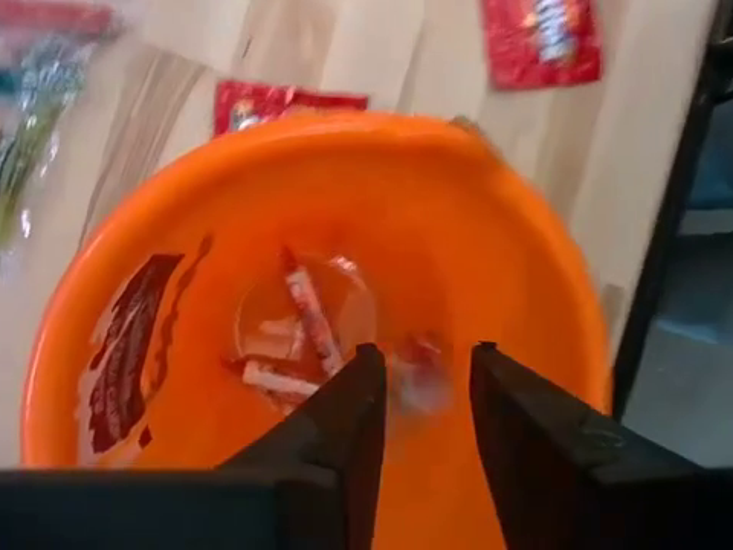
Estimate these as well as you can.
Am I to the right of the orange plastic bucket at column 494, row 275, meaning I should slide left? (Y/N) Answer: N
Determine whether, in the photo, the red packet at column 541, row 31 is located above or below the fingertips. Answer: above
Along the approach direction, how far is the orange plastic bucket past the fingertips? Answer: about 0.074m
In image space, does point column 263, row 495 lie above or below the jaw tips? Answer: below
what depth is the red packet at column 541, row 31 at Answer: about 0.283m
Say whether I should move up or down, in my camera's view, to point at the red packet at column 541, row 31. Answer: up
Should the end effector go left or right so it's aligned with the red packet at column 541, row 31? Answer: right
